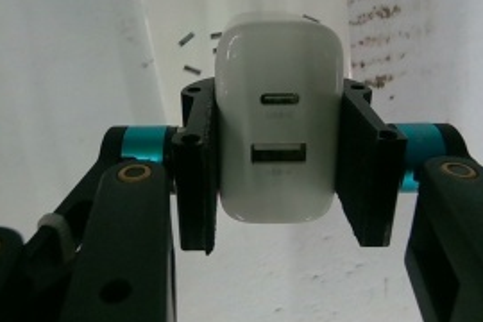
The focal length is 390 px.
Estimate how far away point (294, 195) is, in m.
0.104
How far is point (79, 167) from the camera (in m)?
0.216
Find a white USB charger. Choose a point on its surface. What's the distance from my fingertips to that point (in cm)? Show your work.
Where the fingertips would meet: at (264, 140), depth: about 11.2 cm
White USB charger: at (279, 129), depth: about 9.9 cm
Ahead = object depth - fingertip depth = 9.9 - 11.2 = -1.3 cm
Right of the fingertips: about 0.3 cm
Down from the fingertips: about -0.4 cm
Straight-line distance = sqrt(ahead^2 + right^2 + down^2) = sqrt((-1.3)^2 + 0.3^2 + (-0.4)^2) = 1.4 cm
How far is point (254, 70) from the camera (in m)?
0.096
